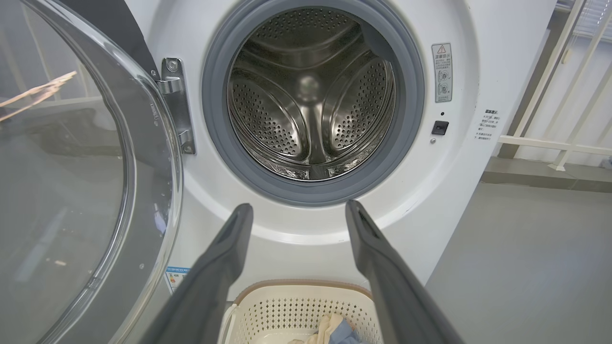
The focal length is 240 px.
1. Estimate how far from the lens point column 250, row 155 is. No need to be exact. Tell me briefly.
It's 0.42 meters away.
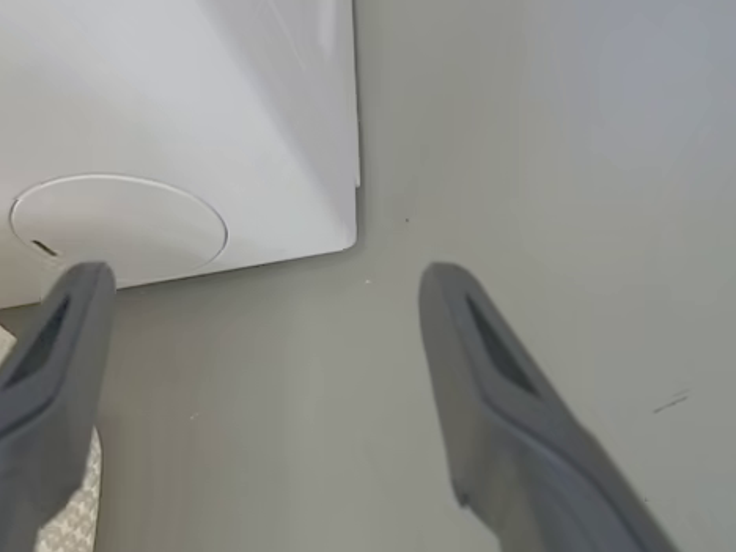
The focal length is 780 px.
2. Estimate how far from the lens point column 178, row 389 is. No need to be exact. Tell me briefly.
It's 0.39 meters away.
